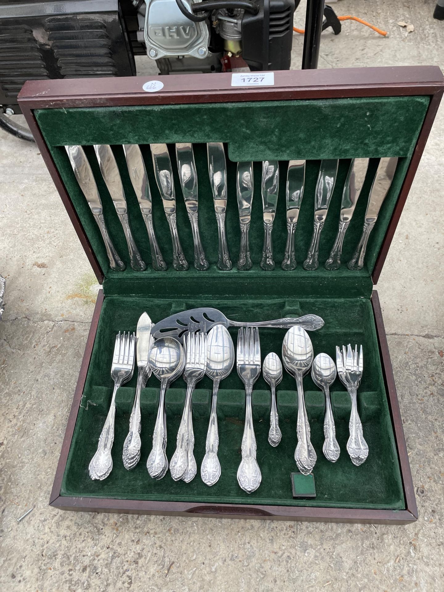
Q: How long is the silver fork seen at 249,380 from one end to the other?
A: 201 millimeters.
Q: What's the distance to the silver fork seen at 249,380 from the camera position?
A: 649 millimeters.
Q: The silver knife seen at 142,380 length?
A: 193 millimeters.
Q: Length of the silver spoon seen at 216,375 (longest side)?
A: 196 millimeters.
